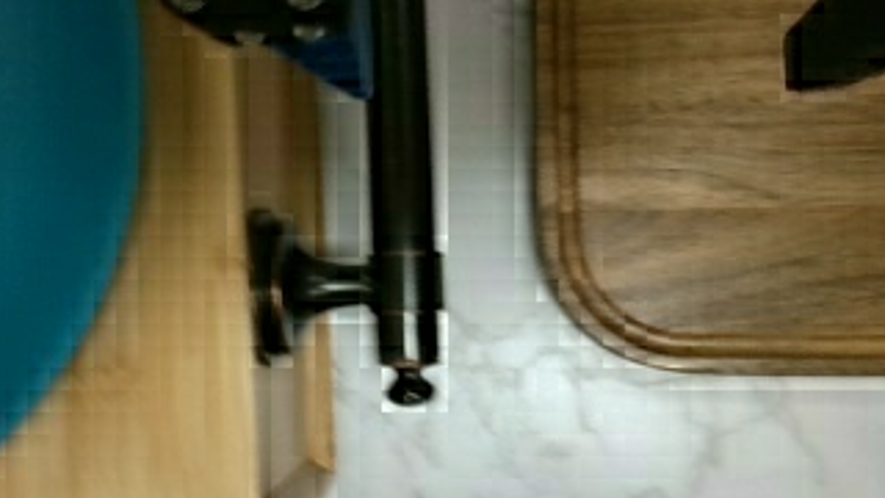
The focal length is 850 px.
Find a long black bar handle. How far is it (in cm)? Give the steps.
Pixel: (407, 258)
Edges: (372, 198), (433, 197)
Size in the image = sqrt((433 - 372)^2 + (198 - 197)^2) = 61 px
True size: about 1.9 cm
Distance = focal length * true size / size in the image = 850 * 1.9 / 61 = 26.5 cm
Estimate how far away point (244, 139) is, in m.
0.246
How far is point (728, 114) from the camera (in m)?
0.333
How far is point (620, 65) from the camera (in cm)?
33.7
